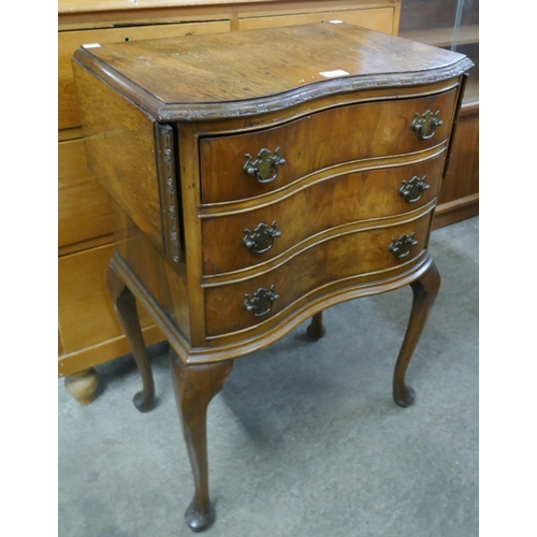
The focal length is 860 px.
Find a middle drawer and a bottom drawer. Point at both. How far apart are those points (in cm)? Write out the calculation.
Middle drawer: at (316, 214), depth ≈ 137.8 cm
Bottom drawer: at (313, 274), depth ≈ 144.5 cm
Gap across the image ≈ 9.6 cm
Depth gap = 144.5 - 137.8 = 6.7 cm
Distance = √(gap across the image² + depth gap²) = √(9.6² + 6.7²) = 11.7 cm
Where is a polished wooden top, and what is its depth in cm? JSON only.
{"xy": [262, 68], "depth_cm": 132.4}
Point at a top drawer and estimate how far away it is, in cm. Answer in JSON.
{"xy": [318, 145], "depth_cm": 131.1}
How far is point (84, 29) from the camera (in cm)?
148.2
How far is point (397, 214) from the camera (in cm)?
147.6
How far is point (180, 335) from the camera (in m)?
1.385
